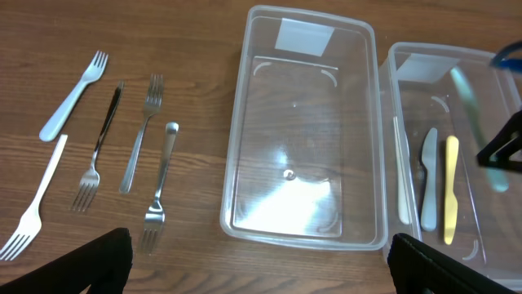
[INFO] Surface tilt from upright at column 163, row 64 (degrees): 90
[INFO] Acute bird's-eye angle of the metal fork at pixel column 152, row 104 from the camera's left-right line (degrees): 84
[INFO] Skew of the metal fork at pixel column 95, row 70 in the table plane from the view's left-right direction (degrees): 72
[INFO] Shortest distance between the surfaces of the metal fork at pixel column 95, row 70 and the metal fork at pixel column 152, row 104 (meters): 0.074
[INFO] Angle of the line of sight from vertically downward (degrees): 21
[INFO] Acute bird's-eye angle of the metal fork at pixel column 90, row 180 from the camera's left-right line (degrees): 78
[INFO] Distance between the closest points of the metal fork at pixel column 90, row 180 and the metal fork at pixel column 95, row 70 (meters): 0.061
